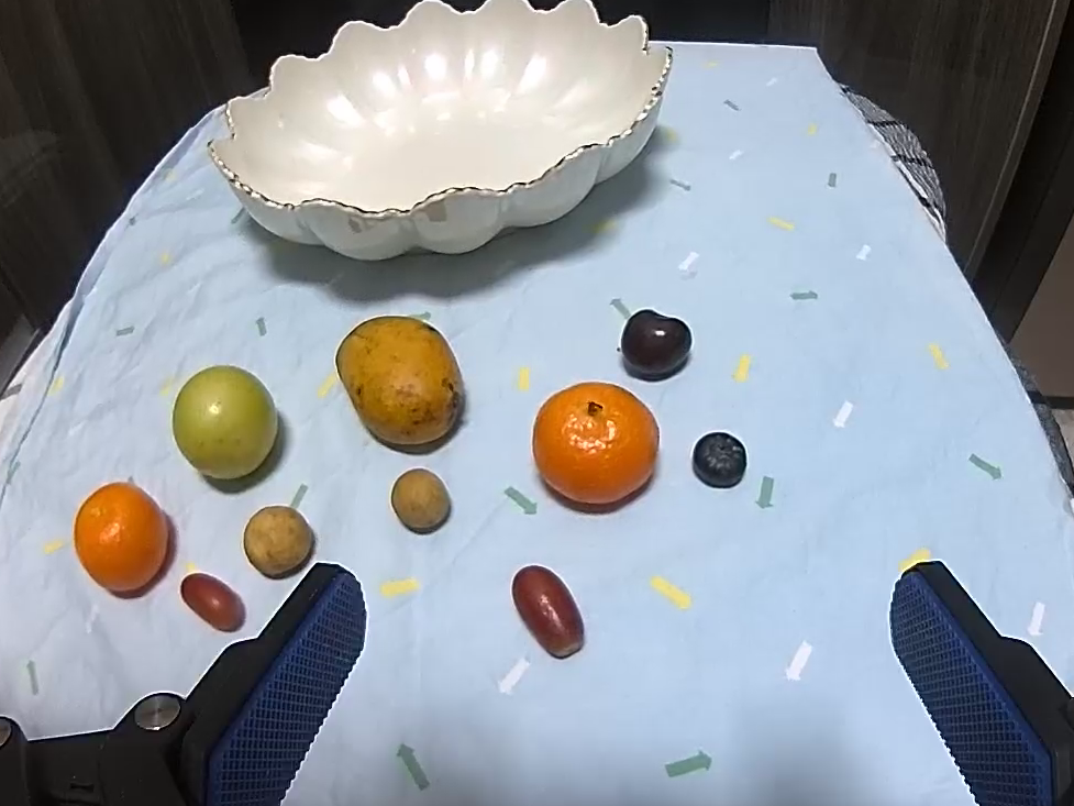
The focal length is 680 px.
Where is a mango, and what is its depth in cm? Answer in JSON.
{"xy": [399, 381], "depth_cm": 25.7}
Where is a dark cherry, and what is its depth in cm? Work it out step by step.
Location: (655, 345)
Edge pixels: (621, 341), (690, 352)
Size in the image = √((690 − 621)² + (352 − 341)²) = 70 px
Physical size ≈ 2.9 cm
Depth = focal length × physical size / size in the image = 680 × 2.9 / 70 = 28.2 cm
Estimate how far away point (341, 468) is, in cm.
26.7
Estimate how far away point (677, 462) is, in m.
0.267
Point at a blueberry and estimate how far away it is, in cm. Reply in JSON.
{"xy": [718, 459], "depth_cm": 25.6}
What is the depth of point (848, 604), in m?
0.223
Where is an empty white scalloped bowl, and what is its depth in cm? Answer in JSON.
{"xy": [441, 133], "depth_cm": 43.8}
